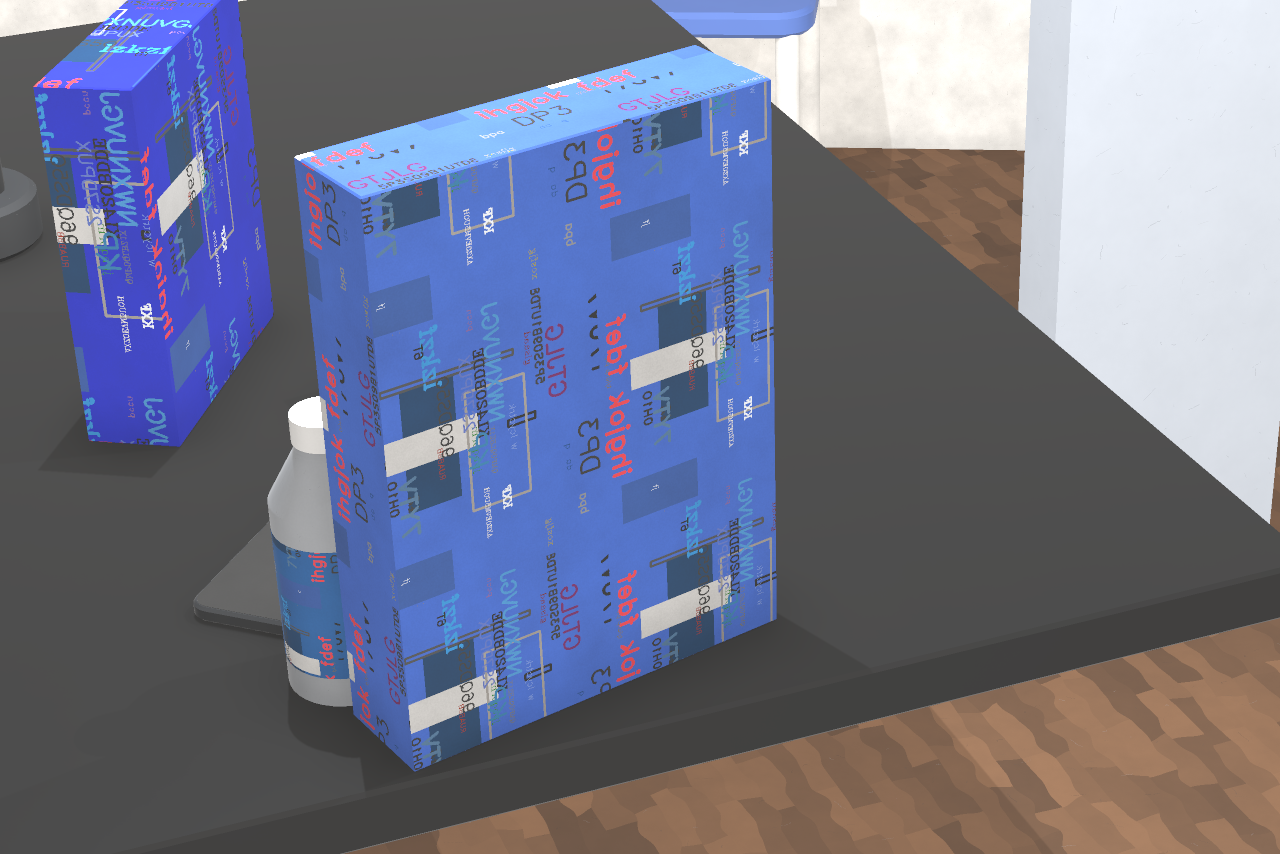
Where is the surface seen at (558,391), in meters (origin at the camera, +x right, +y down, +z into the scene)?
(-0.035, -0.015, 1.082)

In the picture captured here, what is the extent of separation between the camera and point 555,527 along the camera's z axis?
43.71 inches

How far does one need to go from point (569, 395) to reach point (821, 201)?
0.595 metres

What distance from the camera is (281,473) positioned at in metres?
1.134

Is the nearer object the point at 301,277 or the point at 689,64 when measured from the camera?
the point at 689,64

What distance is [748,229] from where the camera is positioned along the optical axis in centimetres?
110.9

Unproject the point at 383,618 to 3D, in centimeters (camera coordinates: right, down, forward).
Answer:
(-11.0, 8.2, 109.4)

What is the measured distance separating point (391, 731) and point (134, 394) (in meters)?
0.334

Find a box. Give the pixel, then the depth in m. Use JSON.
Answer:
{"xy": [546, 392], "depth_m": 1.078}

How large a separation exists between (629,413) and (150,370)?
1.192 ft

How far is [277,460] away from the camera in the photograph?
4.493ft

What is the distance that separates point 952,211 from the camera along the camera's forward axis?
3501 millimetres

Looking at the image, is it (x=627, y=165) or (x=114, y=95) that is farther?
(x=114, y=95)

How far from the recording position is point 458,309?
103.5 centimetres

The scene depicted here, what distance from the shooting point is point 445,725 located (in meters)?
1.117

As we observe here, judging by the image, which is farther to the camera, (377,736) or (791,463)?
(791,463)

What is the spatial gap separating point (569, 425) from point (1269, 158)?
151.6 cm

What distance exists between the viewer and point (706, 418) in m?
1.138
